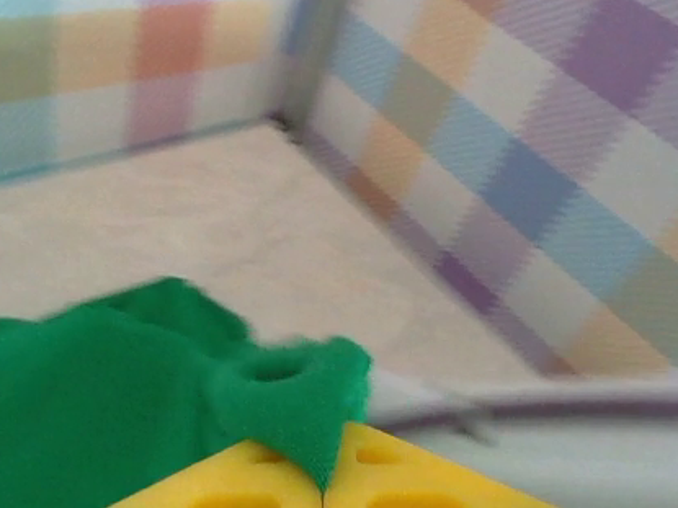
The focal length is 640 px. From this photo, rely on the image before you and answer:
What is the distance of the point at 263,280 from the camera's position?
0.648 metres

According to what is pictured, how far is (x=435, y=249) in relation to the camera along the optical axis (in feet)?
2.666

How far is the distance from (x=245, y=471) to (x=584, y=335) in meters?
0.687

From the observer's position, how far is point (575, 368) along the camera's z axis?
2.369ft

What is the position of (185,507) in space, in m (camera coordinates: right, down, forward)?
(-0.016, 0.027, 0.069)

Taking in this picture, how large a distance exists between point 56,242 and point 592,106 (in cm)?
52.8

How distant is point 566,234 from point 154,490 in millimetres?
662

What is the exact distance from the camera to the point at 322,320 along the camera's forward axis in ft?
2.087

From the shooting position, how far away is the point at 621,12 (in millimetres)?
573

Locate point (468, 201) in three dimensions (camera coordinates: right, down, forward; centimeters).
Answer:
(15.0, -6.2, 75.5)

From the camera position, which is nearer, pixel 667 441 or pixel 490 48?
pixel 667 441

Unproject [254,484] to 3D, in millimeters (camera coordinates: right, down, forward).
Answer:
(-10, 26, 73)

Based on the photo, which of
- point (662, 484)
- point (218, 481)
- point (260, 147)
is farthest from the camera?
point (260, 147)

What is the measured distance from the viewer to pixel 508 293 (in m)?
0.754

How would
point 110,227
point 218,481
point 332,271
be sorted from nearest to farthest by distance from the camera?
point 218,481 < point 110,227 < point 332,271

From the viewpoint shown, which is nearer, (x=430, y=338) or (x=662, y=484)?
(x=662, y=484)

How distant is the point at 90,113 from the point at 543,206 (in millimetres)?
493

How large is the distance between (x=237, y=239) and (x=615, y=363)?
417 mm

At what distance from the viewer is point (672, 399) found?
7.64 inches

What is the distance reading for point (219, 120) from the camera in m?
0.818

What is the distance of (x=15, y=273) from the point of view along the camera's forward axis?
55.8 cm

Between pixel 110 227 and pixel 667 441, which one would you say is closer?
pixel 667 441

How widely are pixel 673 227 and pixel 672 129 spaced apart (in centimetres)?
9.1
